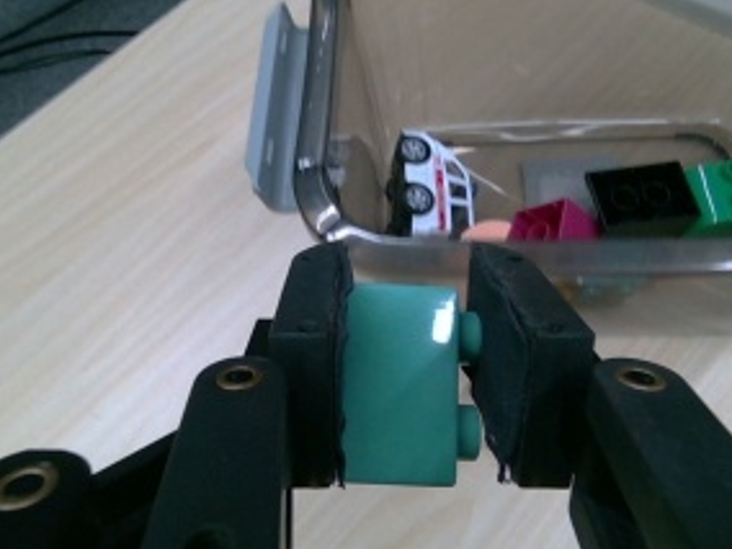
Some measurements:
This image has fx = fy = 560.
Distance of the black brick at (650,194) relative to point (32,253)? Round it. 34 cm
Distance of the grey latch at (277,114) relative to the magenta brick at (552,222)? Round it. 15 cm
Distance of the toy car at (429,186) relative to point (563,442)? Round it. 20 cm
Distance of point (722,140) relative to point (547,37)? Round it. 12 cm
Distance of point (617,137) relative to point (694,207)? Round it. 7 cm
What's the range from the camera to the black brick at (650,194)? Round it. 28 cm
